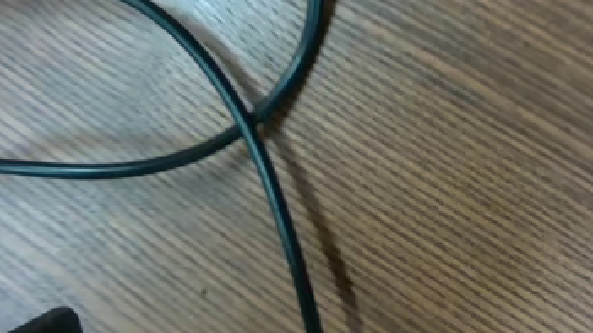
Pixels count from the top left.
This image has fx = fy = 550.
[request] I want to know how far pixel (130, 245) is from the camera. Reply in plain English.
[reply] 5.6 inches or so.
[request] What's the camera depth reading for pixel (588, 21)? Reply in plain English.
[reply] I'd estimate 4.3 inches.
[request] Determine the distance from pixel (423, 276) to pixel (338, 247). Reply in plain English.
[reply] My estimate is 0.8 inches.
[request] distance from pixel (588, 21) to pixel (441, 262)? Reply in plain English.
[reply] Straight line: 2.4 inches.
